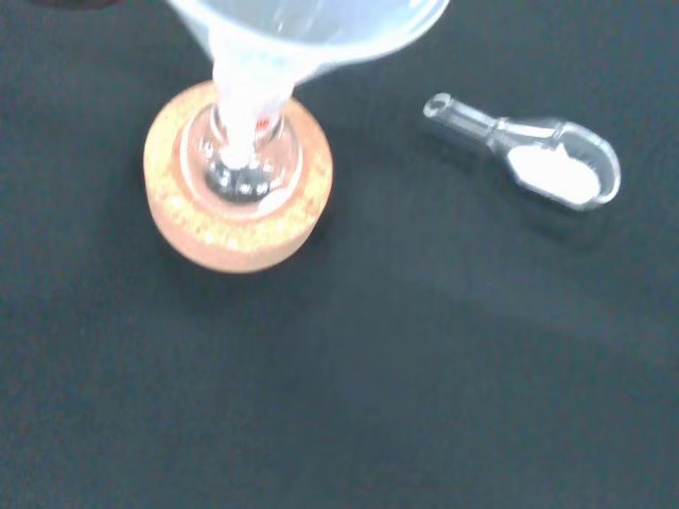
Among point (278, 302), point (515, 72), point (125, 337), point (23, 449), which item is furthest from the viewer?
point (515, 72)

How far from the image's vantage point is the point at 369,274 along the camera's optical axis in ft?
1.00

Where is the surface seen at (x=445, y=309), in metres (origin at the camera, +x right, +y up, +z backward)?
(0.049, -0.026, -0.308)

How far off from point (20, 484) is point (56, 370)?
4.3 centimetres

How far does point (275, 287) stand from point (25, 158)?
0.394 ft

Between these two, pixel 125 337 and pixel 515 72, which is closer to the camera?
pixel 125 337

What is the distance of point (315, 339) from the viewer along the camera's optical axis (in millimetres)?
288

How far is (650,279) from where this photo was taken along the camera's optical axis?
34.1 centimetres

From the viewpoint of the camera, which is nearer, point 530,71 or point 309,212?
point 309,212

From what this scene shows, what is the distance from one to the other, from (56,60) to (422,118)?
177 mm

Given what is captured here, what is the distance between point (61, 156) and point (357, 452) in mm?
182

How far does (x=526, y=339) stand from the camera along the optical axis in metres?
0.31

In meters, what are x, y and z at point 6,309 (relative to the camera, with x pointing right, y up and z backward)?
(-0.134, -0.021, -0.262)

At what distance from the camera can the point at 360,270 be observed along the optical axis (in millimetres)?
303

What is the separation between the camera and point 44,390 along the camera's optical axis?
256 millimetres

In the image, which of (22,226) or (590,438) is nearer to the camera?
(22,226)

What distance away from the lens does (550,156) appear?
1.095 feet

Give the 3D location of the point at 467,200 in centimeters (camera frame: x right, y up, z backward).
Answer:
(6.3, 2.8, -32.9)

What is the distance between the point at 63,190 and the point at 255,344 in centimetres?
10.6

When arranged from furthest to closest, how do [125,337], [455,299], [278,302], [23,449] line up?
[455,299], [278,302], [125,337], [23,449]

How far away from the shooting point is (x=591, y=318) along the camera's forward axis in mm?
326

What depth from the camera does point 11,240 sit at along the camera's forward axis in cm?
27.0

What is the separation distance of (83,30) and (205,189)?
0.359ft
